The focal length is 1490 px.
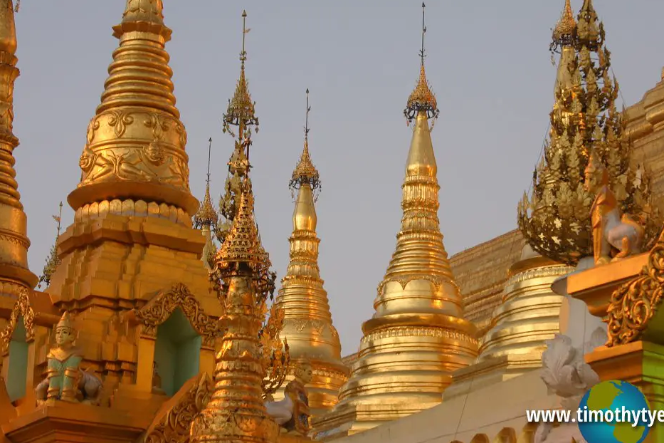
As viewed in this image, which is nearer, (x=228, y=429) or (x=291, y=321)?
(x=228, y=429)

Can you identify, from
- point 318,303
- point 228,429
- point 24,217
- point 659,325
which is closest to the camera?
point 659,325

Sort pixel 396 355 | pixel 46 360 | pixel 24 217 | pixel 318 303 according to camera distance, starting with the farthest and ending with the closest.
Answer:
1. pixel 318 303
2. pixel 396 355
3. pixel 24 217
4. pixel 46 360

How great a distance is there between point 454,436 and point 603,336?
311 inches

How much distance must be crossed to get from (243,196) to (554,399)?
3.77 m

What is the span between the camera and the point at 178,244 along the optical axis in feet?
55.5

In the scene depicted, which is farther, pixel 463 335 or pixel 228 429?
pixel 463 335

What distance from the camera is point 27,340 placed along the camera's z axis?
1630 cm

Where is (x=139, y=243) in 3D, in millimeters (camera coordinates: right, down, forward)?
(-2161, 243, 16745)

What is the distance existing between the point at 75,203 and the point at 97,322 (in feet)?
7.27

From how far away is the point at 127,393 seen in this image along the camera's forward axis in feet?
50.4

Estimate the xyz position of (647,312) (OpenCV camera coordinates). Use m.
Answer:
(1.86, 0.53, 8.77)

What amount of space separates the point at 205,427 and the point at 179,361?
13.6 feet

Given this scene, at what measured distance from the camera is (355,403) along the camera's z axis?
2342 cm

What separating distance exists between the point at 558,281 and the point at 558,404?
7.62 ft

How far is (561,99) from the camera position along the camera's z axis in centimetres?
1349

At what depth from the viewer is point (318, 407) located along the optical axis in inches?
1051

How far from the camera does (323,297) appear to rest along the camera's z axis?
28623 mm

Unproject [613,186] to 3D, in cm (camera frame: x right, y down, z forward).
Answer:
(221, -28, 1168)

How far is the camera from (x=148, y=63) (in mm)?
18138

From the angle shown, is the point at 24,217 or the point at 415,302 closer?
the point at 24,217

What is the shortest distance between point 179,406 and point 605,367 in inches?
263

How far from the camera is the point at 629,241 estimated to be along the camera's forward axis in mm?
9271
